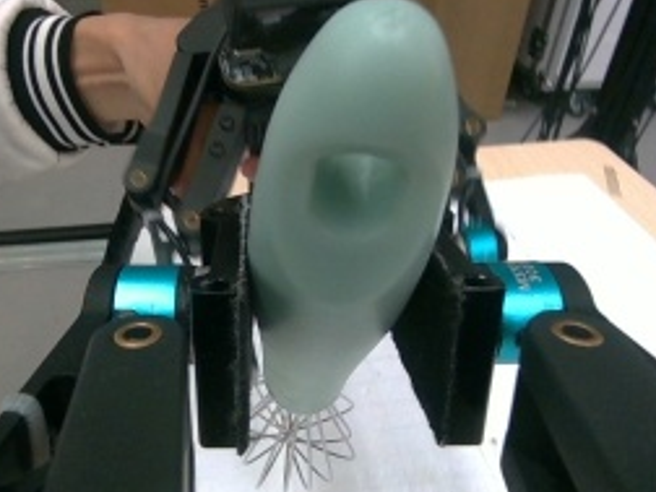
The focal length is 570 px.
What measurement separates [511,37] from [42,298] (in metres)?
1.72

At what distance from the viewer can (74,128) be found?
0.920 ft

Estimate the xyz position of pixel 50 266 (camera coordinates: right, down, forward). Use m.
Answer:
(-0.733, 0.057, 1.428)

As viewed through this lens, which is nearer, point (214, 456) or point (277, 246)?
point (277, 246)

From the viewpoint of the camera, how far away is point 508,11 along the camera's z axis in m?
1.95

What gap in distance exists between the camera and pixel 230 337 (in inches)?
3.27

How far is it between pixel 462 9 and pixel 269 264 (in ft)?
6.61

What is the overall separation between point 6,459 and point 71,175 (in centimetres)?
189.7

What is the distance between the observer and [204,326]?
0.270 feet

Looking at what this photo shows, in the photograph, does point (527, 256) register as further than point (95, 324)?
Yes

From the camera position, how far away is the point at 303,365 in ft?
0.39

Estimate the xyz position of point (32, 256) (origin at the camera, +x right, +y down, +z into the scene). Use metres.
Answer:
(-0.786, 0.029, 1.429)

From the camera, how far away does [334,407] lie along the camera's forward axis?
0.41 metres

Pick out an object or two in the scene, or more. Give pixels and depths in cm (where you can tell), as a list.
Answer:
- handle (350, 209): 7.8 cm
- wires (298, 443)

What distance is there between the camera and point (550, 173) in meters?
0.70

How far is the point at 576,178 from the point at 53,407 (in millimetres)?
681

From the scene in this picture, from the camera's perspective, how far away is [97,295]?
0.08 meters

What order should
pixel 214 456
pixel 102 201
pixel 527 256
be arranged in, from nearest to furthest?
pixel 214 456
pixel 527 256
pixel 102 201
